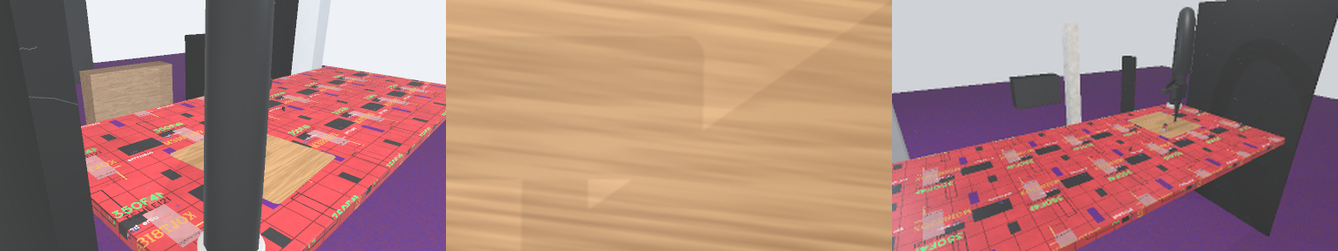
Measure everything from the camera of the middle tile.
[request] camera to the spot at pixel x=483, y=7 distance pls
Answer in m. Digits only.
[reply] 0.142
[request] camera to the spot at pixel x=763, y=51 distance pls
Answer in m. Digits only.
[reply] 0.152
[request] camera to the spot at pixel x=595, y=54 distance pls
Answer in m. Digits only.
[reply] 0.146
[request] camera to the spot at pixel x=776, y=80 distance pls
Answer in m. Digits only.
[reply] 0.152
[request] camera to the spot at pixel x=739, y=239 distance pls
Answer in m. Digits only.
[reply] 0.151
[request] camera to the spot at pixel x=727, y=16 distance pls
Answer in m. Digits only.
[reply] 0.151
